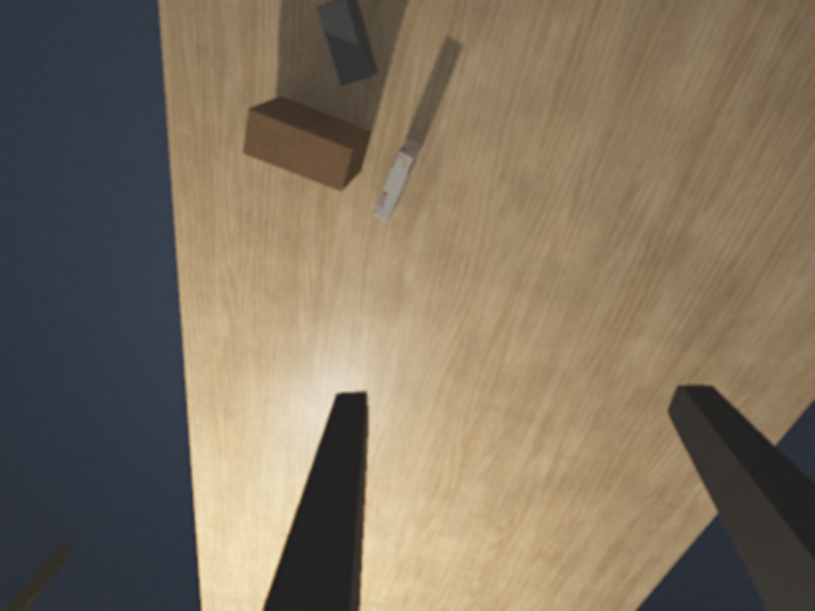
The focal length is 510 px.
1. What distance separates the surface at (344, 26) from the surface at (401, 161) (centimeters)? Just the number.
10.8
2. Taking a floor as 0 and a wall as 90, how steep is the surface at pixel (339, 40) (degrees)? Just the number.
0
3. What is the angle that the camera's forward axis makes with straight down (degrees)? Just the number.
33
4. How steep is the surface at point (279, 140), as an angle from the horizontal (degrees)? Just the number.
0
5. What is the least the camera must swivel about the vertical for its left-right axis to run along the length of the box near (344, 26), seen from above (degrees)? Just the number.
74
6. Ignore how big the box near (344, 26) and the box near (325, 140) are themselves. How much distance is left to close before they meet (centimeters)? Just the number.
3.4
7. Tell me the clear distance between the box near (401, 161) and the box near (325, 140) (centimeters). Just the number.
2.9
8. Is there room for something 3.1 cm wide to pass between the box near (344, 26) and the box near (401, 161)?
yes
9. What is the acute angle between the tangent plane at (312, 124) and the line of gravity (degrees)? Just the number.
1
